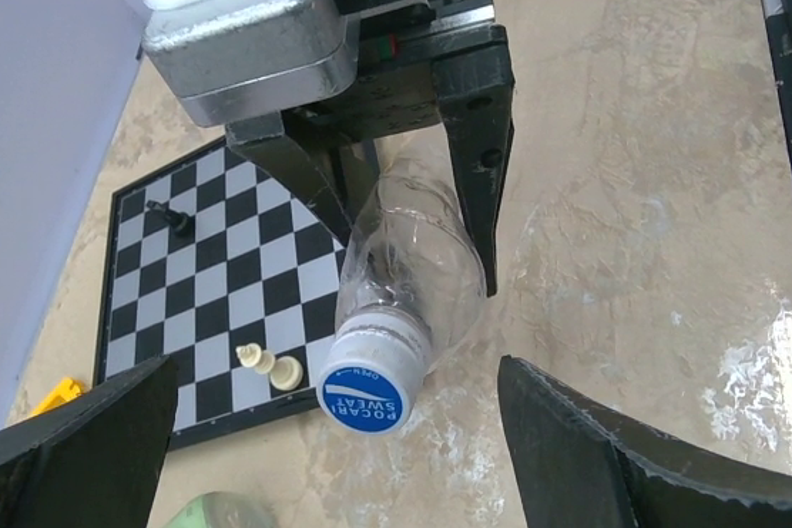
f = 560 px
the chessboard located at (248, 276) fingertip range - 351mm
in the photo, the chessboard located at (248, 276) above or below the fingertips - above
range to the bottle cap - 157mm
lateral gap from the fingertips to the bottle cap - right 10mm
